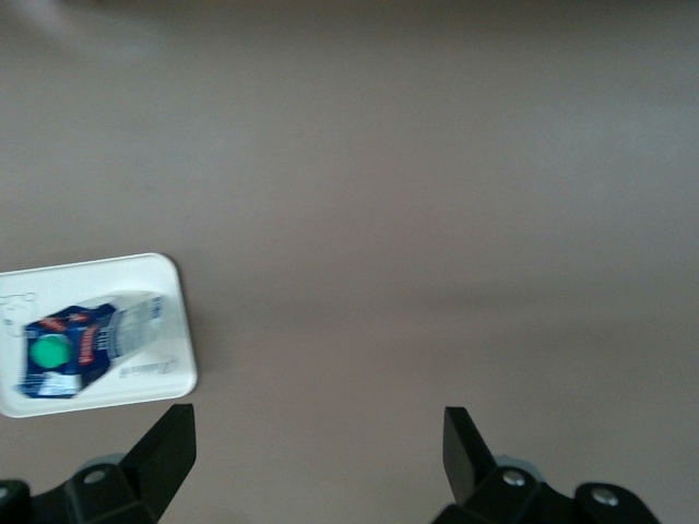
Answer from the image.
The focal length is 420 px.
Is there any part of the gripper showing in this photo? Yes, two black gripper fingers are visible along the bottom edge.
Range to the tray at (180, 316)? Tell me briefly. The depth at the tray at (180, 316) is 62.7 centimetres.
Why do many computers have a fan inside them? The fan moves air through the computer to keep its parts from overheating.
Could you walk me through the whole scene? A carton with a green cap and dark blue and white packaging lies on a white tray at the left, on a plain greyish-brown surface. Two black gripper fingers reach in from the bottom edge. The rest of the surface is mostly empty.
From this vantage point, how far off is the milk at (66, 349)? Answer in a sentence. The milk at (66, 349) has a depth from the camera of 43.4 centimetres.
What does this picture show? It shows a blue and white carton with a green cap lying on a white tray, with a robot gripper's black fingers in the foreground.
